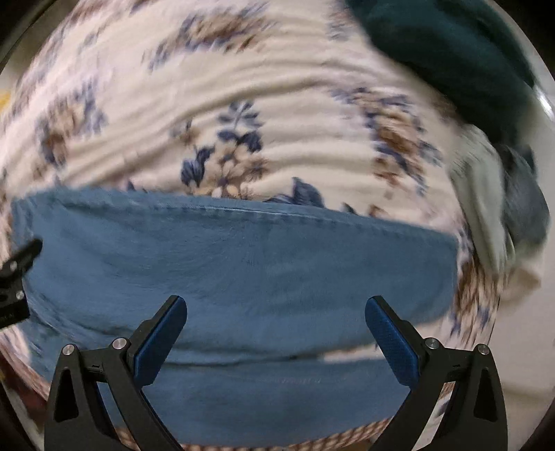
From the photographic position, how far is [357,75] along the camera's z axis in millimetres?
304

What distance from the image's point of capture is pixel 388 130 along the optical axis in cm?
31.6

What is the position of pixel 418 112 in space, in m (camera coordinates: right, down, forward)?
(0.313, -0.268, 0.329)

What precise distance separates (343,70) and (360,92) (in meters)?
0.054

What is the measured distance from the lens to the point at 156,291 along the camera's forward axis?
0.234 metres

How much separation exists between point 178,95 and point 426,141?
46.8 cm

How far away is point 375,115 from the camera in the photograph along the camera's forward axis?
0.311 metres

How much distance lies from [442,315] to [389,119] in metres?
0.428

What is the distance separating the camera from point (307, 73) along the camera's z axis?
0.282 metres

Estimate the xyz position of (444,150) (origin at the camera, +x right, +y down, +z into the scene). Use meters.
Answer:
(0.391, -0.197, 0.346)

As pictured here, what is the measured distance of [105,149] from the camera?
212 mm

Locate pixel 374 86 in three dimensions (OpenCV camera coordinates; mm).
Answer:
(196, -294, 311)

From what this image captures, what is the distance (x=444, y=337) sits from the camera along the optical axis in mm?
350

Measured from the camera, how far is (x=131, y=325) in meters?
0.219

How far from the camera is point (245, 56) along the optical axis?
25.9 cm

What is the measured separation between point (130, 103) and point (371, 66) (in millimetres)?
450

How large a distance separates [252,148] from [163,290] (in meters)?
0.215
